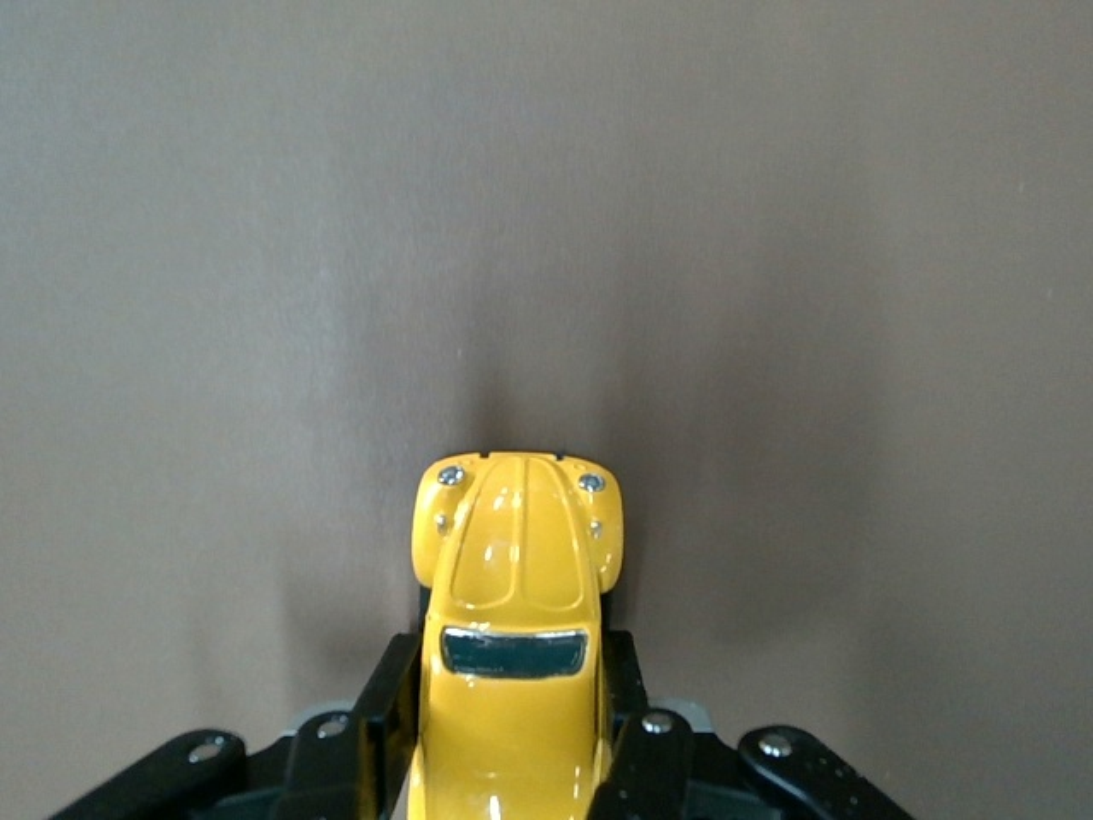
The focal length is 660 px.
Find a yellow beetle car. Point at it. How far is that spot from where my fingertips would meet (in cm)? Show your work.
Where the fingertips would meet: pixel (510, 667), depth: about 16.4 cm
Yellow beetle car: pixel (518, 530), depth: about 13.5 cm
Forward = object depth - fingertip depth = 13.5 - 16.4 = -2.9 cm
Right of the fingertips: about 0.4 cm
Down from the fingertips: about -3.9 cm
Distance = sqrt(forward^2 + right^2 + down^2) = sqrt((-2.9)^2 + 0.4^2 + (-3.9)^2) = 4.9 cm
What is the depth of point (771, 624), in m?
0.167
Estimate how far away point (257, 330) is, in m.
0.156
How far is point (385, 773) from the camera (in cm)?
12.5
